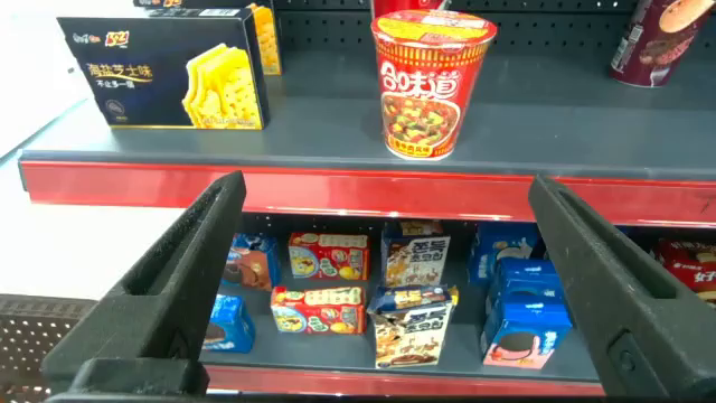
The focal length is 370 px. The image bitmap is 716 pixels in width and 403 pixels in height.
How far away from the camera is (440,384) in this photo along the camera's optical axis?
575 millimetres

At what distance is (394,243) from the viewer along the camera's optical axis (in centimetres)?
56.9

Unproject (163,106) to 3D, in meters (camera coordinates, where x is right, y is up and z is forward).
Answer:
(-0.185, 0.096, 0.350)

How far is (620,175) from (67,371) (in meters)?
0.390

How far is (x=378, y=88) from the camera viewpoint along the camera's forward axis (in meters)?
0.442

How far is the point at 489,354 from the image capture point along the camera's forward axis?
1.834ft

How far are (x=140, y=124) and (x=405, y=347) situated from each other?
1.455ft

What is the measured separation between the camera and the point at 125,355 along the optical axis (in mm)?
65

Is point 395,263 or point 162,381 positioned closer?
point 162,381

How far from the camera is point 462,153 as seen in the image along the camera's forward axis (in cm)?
34.0

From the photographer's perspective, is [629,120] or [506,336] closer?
[629,120]

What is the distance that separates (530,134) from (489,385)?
401 millimetres

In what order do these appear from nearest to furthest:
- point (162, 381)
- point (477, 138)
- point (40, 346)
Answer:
point (162, 381) → point (40, 346) → point (477, 138)

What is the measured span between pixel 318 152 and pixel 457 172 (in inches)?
4.99

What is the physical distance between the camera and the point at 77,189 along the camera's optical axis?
333 mm

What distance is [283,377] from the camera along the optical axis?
60.7 centimetres

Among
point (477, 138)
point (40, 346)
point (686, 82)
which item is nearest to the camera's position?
point (40, 346)

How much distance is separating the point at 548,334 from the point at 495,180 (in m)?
0.311

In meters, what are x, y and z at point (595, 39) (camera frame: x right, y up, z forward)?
(0.345, 0.242, 0.524)

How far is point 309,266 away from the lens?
0.658 metres

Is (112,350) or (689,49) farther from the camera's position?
(689,49)

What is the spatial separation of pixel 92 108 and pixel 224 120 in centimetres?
15.8

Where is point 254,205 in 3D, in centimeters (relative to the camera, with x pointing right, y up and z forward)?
(-9.3, 0.2, 33.5)
